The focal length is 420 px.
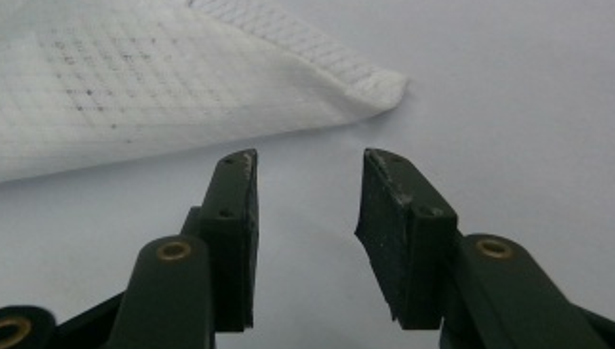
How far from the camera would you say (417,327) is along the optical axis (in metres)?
0.081

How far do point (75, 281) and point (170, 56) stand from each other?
3.79 inches

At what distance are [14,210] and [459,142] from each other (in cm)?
18.6

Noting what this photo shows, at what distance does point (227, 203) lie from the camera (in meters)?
0.080

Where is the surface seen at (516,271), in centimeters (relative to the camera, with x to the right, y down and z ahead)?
(3.3, 1.5, 6.7)

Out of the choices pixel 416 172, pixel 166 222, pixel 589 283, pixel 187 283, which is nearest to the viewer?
pixel 187 283

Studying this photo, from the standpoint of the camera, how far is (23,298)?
6.03 inches

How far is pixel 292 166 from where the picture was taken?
0.542 feet

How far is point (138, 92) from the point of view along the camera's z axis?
0.546ft

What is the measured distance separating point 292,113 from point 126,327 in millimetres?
126

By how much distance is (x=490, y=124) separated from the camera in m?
0.164

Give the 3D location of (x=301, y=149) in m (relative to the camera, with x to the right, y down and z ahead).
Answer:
(-0.003, -0.010, 0.168)

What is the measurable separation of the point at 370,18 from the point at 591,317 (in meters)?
0.158

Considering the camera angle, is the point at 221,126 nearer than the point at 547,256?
No

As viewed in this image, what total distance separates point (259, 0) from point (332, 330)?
155mm

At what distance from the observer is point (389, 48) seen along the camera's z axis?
0.601ft

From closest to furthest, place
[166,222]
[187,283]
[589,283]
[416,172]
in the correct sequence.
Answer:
[187,283], [416,172], [589,283], [166,222]

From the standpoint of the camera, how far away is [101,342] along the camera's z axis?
6.2 cm

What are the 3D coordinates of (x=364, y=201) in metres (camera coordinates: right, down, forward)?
(0.014, 0.006, 0.101)

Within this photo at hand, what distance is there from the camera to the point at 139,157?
17.1cm

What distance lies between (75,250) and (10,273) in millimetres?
28

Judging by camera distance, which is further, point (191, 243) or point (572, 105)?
point (572, 105)

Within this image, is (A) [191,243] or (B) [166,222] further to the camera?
(B) [166,222]
